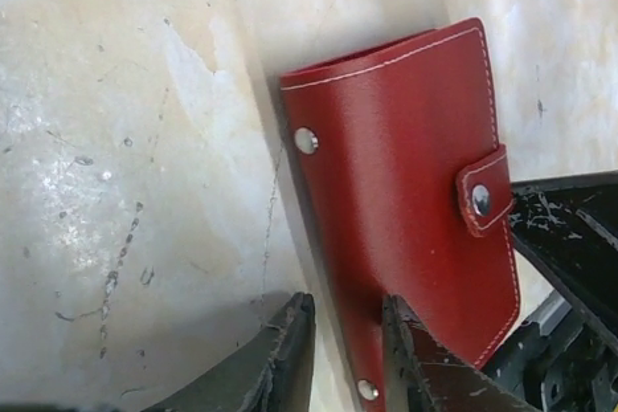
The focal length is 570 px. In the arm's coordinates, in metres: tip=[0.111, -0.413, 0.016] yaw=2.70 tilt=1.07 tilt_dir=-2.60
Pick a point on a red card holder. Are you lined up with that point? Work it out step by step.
Red card holder: pixel (389, 107)
Where the gripper would land if lowered straight down: (337, 308)
Gap right in the picture ≈ 0.006 m
Gap up in the picture ≈ 0.051 m
Picture right, in the arm's axes = (cos(yaw), sin(yaw)) = (cos(2.70), sin(2.70)) = (-0.904, 0.427)
Picture up, in the arm's axes = (-sin(yaw), cos(yaw)) = (-0.427, -0.904)
Move = gap right × picture right + gap up × picture up = 0.006 × (-0.904, 0.427) + 0.051 × (-0.427, -0.904) = (-0.027, -0.044) m
New position = tip + move = (0.111, -0.413) + (-0.027, -0.044) = (0.084, -0.457) m
Length of the move = √((-0.027)² + (-0.044)²) = 0.052 m
Lined up (within 0.02 m)? 0.052 ≥ 0.02, so no
